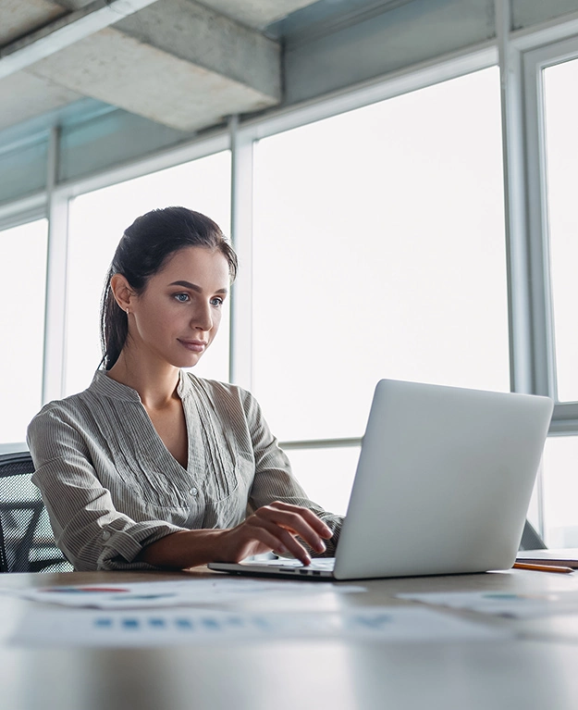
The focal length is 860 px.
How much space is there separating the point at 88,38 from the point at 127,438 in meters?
2.79

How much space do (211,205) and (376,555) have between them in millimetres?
3991

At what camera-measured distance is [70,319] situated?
5.46 meters

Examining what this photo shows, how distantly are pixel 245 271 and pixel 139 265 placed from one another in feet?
8.75

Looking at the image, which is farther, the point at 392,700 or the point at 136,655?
the point at 136,655

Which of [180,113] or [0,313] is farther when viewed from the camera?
[0,313]

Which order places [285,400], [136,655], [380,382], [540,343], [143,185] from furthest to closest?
[143,185]
[285,400]
[540,343]
[380,382]
[136,655]

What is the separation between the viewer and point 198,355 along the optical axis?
6.15 ft

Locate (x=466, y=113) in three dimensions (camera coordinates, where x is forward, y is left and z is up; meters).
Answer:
(3.85, -0.79, 1.08)

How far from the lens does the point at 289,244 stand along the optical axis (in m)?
4.45

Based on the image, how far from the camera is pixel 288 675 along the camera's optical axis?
438 millimetres

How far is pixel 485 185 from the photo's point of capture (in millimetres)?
3715

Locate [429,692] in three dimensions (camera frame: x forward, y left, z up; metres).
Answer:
(0.40, -0.06, -0.16)

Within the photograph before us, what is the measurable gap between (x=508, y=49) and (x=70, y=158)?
290 cm

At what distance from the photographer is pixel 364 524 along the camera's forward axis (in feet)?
3.26

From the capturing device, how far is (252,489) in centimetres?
192

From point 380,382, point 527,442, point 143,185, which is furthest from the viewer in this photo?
point 143,185

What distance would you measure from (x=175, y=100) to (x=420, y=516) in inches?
146

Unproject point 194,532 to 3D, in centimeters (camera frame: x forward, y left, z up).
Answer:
(124, 14, -26)

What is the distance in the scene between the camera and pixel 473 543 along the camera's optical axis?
113 centimetres

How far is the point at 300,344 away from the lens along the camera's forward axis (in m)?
4.34

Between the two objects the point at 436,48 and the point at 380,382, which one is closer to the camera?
the point at 380,382

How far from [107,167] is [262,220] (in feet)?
3.74
